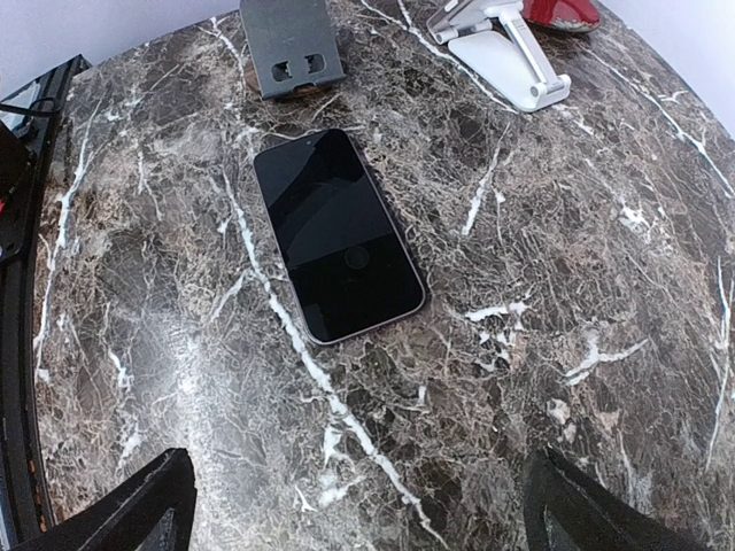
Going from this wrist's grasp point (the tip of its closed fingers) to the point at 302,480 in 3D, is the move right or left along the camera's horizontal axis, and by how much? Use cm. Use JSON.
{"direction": "left", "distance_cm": 2.9}

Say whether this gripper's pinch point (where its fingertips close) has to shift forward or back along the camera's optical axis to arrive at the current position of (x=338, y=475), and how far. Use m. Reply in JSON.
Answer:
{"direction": "forward", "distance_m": 0.096}

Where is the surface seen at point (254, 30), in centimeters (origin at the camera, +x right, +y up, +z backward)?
(-8.1, 19.5, -26.3)

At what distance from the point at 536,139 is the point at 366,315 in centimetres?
19.6

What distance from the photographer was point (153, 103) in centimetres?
31.3

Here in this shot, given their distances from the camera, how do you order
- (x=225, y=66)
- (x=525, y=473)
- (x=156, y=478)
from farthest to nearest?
(x=225, y=66), (x=525, y=473), (x=156, y=478)

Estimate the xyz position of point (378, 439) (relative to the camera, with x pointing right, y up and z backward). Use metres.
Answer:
(0.011, -0.086, -0.197)

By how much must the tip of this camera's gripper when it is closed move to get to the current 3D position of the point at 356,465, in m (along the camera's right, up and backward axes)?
(-0.001, -0.048, -0.098)

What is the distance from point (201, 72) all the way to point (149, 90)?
56mm

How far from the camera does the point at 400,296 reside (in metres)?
0.220

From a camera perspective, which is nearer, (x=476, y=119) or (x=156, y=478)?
(x=156, y=478)

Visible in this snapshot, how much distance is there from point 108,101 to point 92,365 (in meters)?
0.274

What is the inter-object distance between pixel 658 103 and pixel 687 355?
0.875 ft

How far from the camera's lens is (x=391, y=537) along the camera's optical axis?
17.5cm

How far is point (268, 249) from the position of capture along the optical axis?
0.803ft

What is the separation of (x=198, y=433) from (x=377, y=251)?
149 mm

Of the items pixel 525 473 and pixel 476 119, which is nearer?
pixel 525 473

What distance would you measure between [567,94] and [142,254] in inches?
14.42

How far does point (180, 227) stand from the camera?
0.254m

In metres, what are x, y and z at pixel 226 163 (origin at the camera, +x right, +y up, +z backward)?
(-0.097, 0.084, -0.275)

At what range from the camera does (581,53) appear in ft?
1.073

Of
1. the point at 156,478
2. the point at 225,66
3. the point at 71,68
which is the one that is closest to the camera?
the point at 156,478

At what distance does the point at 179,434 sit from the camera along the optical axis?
199 millimetres

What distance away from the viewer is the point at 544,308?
22.2 centimetres

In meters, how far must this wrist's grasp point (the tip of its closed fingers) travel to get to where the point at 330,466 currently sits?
0.111

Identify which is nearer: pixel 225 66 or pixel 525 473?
pixel 525 473

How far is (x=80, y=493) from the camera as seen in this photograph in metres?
0.182
